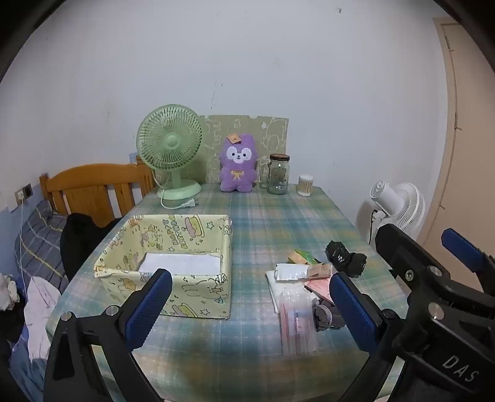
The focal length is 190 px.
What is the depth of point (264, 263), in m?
0.38
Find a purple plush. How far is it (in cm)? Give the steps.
Location: (238, 158)
Endpoints: (221, 163), (255, 163)
Apparent size = 255 - 221 = 34 px
Physical size ~ 12.8 cm
Depth = focal length * physical size / apparent size = 190 * 12.8 / 34 = 71.5 cm
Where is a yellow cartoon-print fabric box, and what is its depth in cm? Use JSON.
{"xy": [200, 296], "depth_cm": 22.6}
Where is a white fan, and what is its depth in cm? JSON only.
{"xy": [401, 203], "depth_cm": 63.9}
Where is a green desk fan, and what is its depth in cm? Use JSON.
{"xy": [170, 133], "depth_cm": 49.7}
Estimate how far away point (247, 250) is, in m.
0.41
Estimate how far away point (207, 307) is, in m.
0.24
